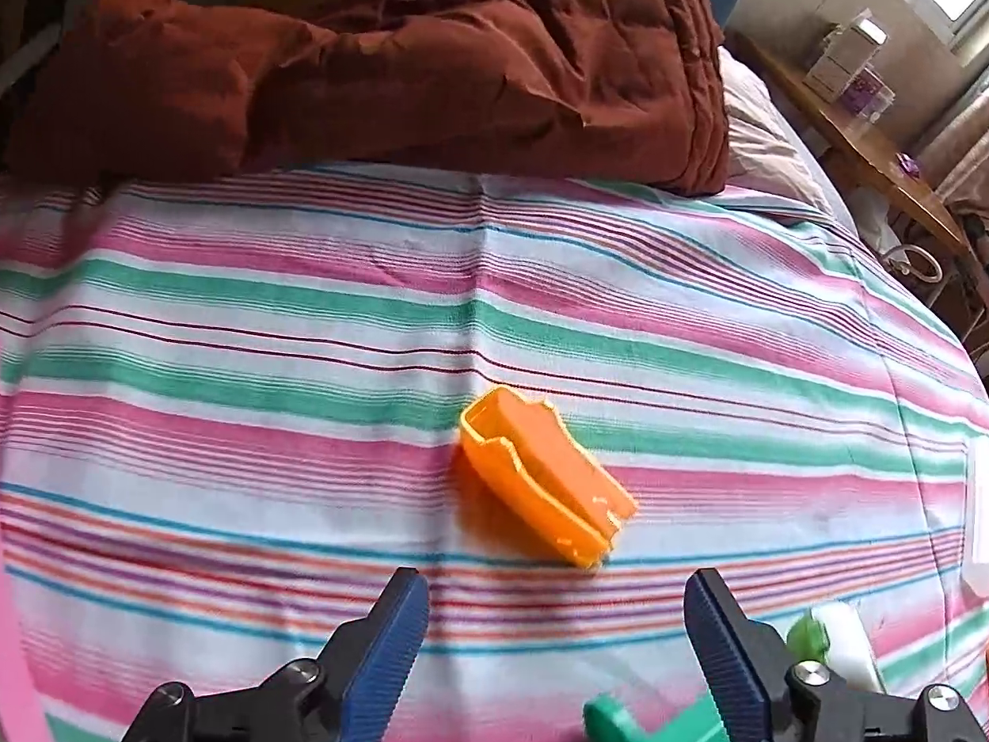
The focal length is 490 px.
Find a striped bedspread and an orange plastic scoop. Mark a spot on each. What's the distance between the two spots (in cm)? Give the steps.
Striped bedspread: pixel (250, 333), depth ≈ 15.6 cm
Orange plastic scoop: pixel (544, 481), depth ≈ 15.9 cm
Gap in the image plane ≈ 12.5 cm
Depth gap = 15.9 − 15.6 = 0.3 cm
Distance = √(gap in the image plane² + depth gap²) = √(12.5² + 0.3²) = 12.5 cm
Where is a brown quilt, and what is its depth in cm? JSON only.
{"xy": [426, 50], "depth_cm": 17.1}
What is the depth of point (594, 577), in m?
0.174
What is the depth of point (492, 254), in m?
0.206
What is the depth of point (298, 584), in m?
0.133
